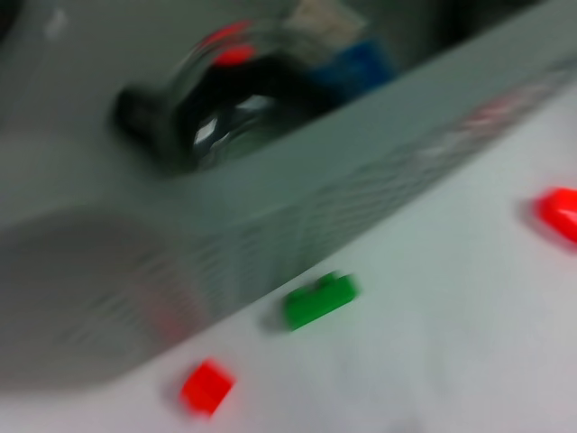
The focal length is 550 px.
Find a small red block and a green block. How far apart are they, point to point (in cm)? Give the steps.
Small red block: pixel (207, 387), depth ≈ 21.6 cm
Green block: pixel (309, 302), depth ≈ 22.7 cm
Difference in the image plane ≈ 5.1 cm
Depth difference = 22.7 - 21.6 = 1.1 cm
Distance = sqrt(difference in the image plane^2 + depth difference^2) = sqrt(5.1^2 + 1.1^2) = 5.2 cm
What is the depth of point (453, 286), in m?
0.246
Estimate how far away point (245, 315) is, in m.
0.236
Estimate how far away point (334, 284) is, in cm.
23.0
